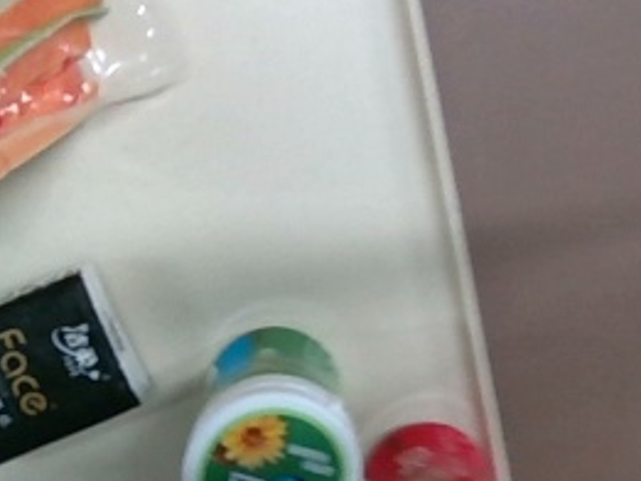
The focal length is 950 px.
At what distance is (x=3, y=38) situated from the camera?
0.985ft

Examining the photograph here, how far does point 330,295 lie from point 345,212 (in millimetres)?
34

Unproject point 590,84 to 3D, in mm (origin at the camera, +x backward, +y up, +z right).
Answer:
(-366, 62, 108)

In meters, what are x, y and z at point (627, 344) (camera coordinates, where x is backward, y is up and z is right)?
(-0.387, -0.044, 0.128)

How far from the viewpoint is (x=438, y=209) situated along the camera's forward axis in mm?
371

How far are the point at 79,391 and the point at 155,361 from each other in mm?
36

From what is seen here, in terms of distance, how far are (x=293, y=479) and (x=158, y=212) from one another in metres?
0.120

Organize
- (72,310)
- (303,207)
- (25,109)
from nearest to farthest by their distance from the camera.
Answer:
(25,109) < (72,310) < (303,207)

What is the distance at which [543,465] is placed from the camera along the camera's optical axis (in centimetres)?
39.6

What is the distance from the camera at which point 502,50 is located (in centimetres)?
36.2

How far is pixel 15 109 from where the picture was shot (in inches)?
12.15

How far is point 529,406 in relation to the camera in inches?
15.37

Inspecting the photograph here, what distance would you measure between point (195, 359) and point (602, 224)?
171mm

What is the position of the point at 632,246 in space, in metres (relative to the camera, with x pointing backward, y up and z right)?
(-0.379, -0.003, 0.128)

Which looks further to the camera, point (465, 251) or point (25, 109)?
point (465, 251)

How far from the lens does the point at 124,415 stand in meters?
0.382

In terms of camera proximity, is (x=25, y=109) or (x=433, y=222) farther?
(x=433, y=222)

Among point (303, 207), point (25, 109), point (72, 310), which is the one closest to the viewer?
point (25, 109)

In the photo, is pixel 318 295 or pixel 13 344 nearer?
pixel 13 344

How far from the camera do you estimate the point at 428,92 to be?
360 millimetres

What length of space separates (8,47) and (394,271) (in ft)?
0.534

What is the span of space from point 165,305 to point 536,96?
16.6 centimetres

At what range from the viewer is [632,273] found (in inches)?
15.02
